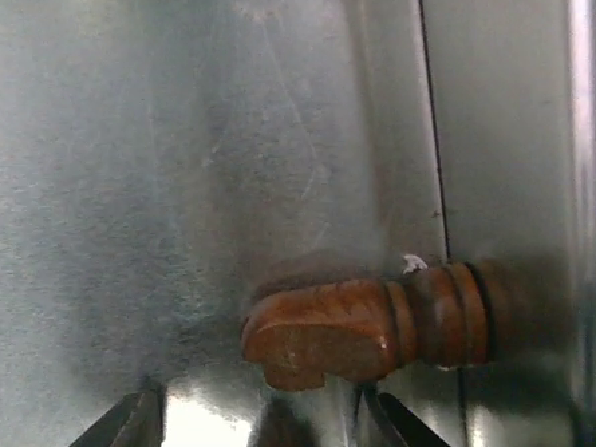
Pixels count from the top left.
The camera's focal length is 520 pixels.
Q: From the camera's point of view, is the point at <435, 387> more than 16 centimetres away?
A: No.
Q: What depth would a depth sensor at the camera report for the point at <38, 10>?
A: Approximately 8.6 centimetres.
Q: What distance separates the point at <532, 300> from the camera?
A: Approximately 6.9 centimetres.
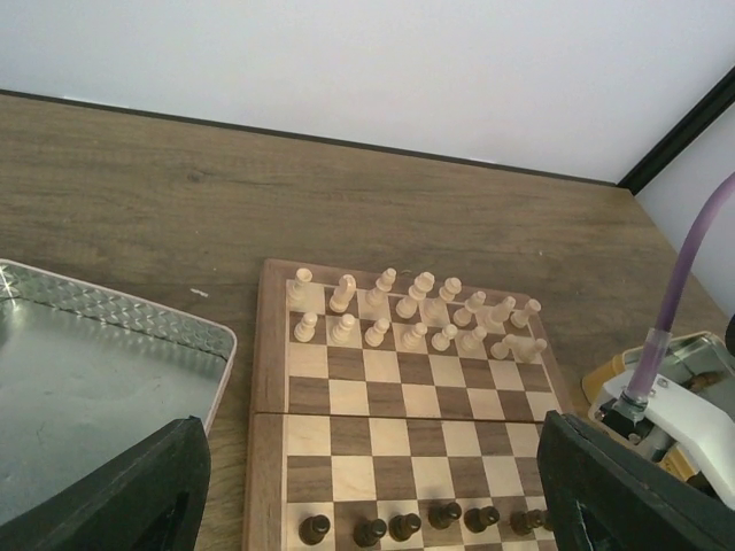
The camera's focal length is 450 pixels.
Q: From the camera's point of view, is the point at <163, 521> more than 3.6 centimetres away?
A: Yes.
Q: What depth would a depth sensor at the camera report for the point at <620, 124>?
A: Approximately 72.8 centimetres.
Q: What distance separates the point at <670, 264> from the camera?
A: Approximately 69.3 centimetres.
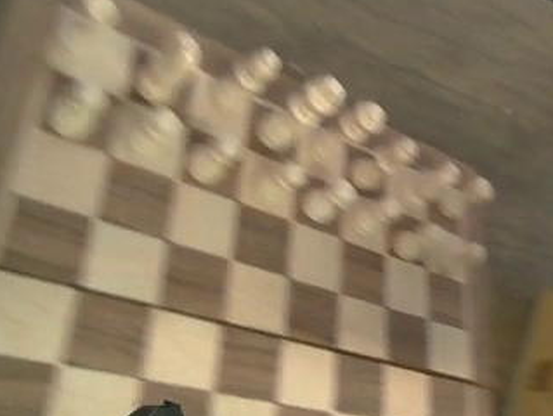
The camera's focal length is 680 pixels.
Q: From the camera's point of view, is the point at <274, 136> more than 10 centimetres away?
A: Yes.
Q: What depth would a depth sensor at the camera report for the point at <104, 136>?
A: Approximately 30.1 centimetres.
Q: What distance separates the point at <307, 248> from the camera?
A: Approximately 33.9 centimetres.
